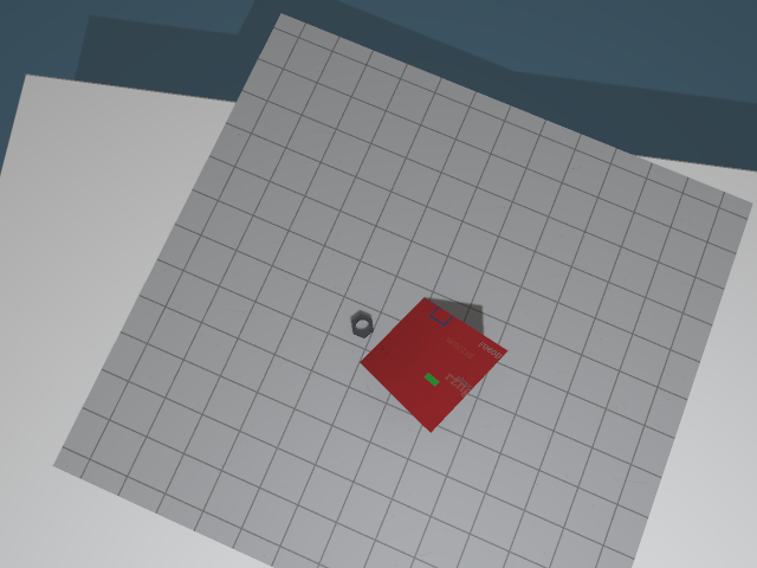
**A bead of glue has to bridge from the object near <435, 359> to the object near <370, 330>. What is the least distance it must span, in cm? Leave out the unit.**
1

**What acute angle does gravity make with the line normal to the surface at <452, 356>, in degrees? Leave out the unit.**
50

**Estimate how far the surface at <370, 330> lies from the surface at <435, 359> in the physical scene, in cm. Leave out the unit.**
6

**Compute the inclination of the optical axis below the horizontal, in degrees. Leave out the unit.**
81

